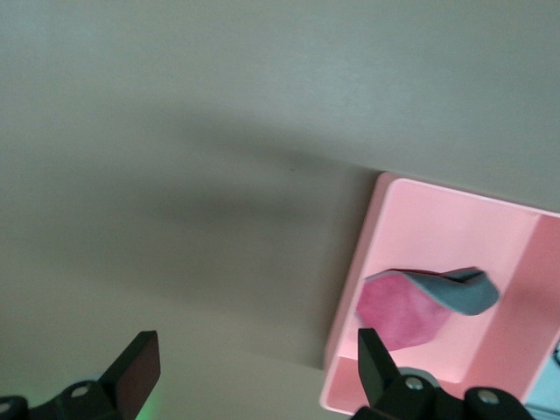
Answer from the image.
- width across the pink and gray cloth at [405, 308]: 9.4 centimeters.
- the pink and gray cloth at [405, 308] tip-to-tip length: 19.6 centimeters.
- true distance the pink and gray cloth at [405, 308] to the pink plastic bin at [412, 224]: 11.7 centimeters.
